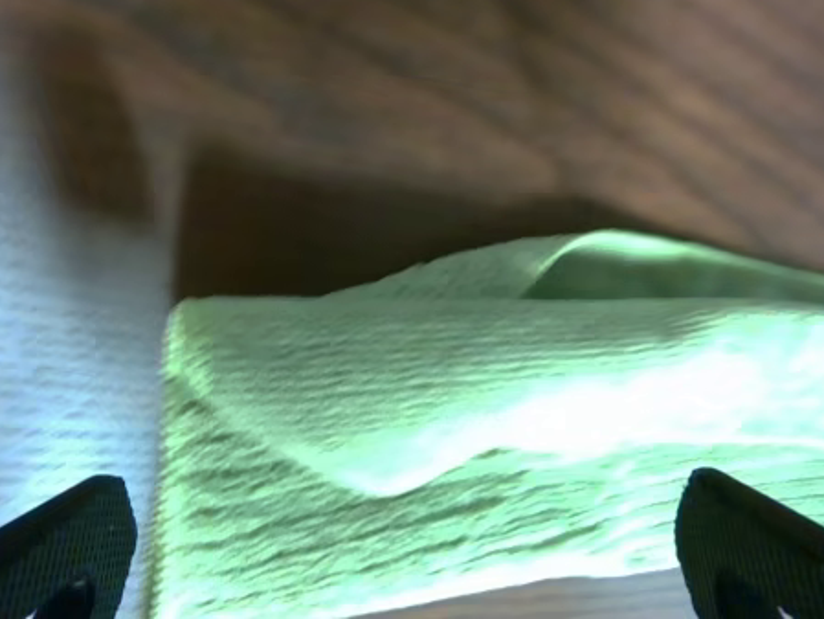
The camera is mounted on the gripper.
[request] Fingertips: closer than 77 mm to the green cloth at (445, 425)?
[1] Yes [2] No
[reply] [1]
